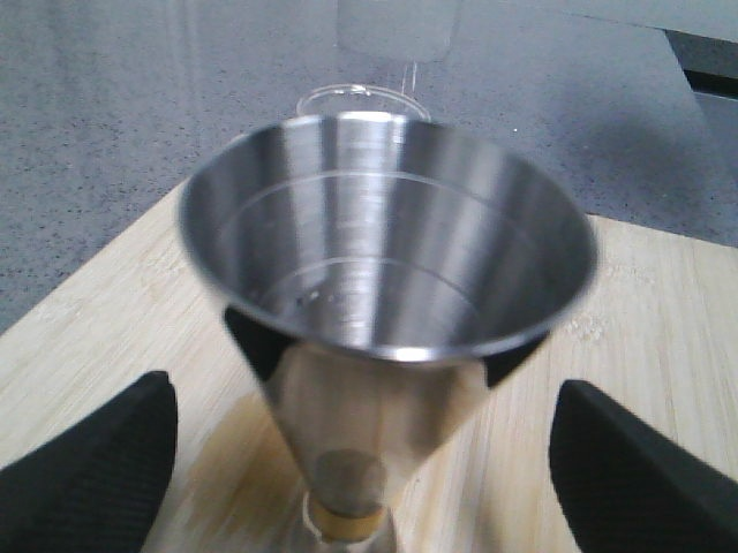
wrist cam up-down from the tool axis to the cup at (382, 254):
Up by 0.037 m.
